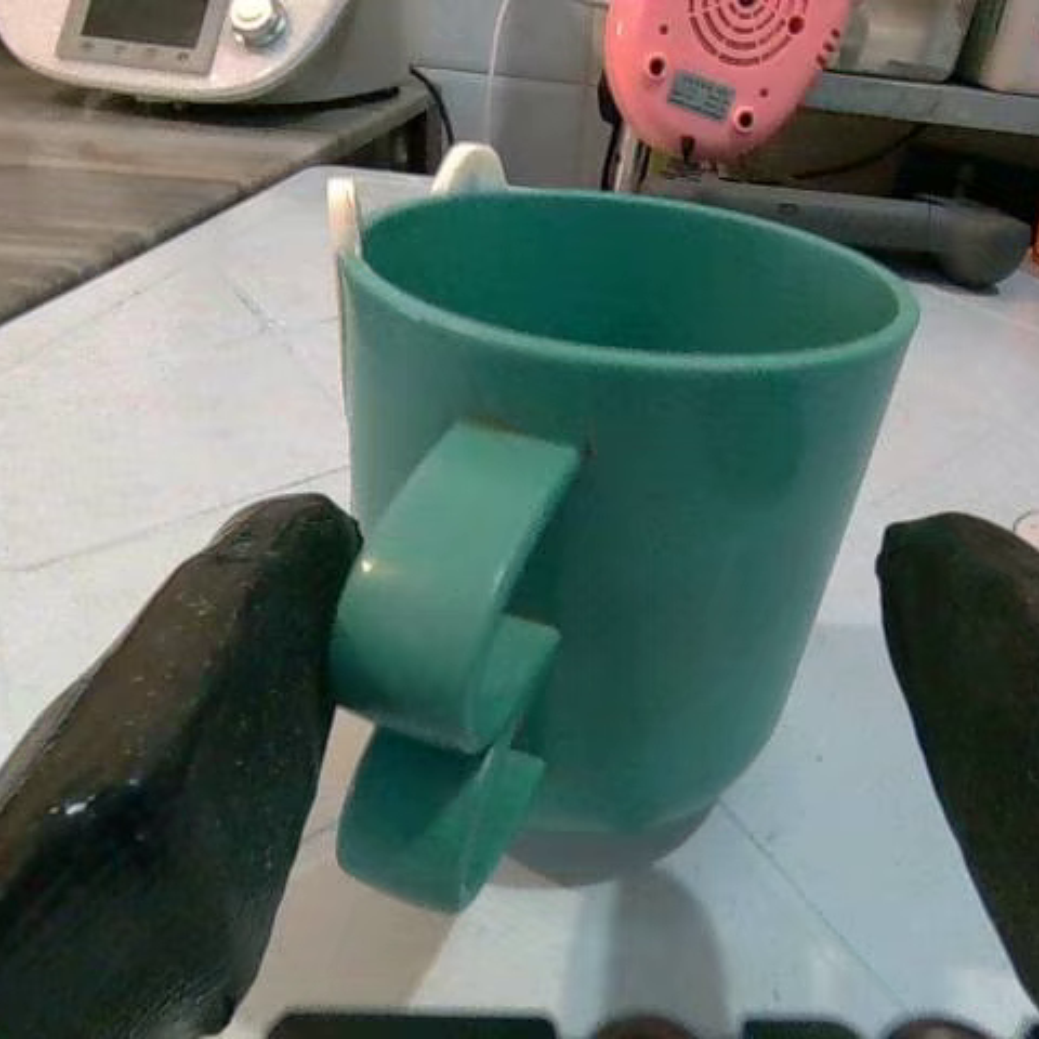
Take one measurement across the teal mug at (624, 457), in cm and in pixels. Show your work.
Actual size ≈ 11.3 cm
Opposite edges: (623, 195), (626, 833)
Size in the image = √((626 − 623)² + (833 − 195)²) = 638 px
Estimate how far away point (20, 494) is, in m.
0.23
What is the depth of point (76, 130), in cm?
59.2
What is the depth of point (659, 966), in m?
0.14
